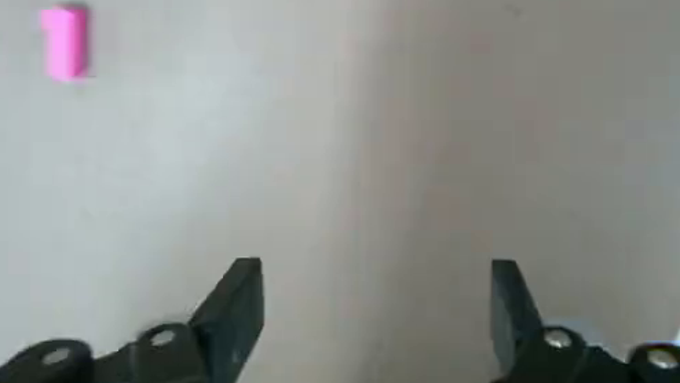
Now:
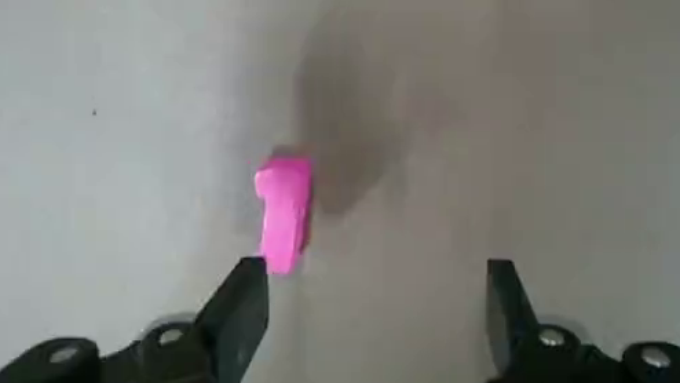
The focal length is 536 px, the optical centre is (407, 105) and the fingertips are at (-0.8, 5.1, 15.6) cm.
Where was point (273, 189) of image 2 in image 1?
[55, 22]
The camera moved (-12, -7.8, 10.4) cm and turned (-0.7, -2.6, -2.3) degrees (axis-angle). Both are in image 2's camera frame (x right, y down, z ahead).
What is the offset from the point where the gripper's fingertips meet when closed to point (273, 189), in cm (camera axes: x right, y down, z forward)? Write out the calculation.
Match in image 1: (55, 22)
Lens distortion: small
With the camera's turn undone = (55, 22) rotated by (0.7, 2.6, 2.3) degrees = (92, 4)
Parallax in y = 4 - 189 = -185 px
Pixels from centre = 4 - 105 = -101 px
Depth = (focal length * move down - pixels from centre * move ahead) / parallax = (536 * (-7.8) - (-101) * 10.4) / (-185) = (-4180.8 - (-1050.4)) / (-185) = -3130.4 / (-185) = 16.9 cm
Right of the camera = (x - centre x) * depth / focal length = (273 - 407) * 16.9 / 536 = -4.2 cm
Down from the camera = (y - centre y) * depth / focal length = (189 - 105) * 16.9 / 536 = 2.6 cm
Offset = (right, down, depth) - fingertips = (-4.2, 2.6, 16.9) - (-0.8, 5.1, 15.6) = (-3.4, -2.5, 1.3) cm
Between the fingers? no
